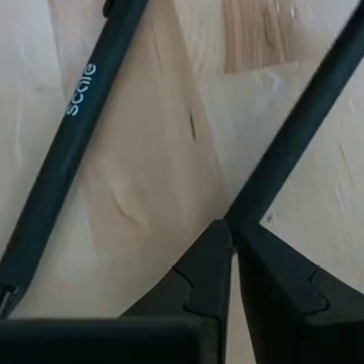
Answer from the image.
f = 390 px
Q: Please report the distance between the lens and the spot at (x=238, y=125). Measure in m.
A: The depth is 0.127 m.
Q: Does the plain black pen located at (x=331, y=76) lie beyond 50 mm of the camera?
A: Yes
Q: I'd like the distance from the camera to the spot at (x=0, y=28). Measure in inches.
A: 5.2 in, roughly.
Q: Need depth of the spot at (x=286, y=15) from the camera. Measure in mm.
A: Close to 136 mm.
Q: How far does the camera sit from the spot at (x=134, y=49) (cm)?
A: 13.2 cm.
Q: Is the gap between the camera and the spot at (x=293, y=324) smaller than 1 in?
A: No
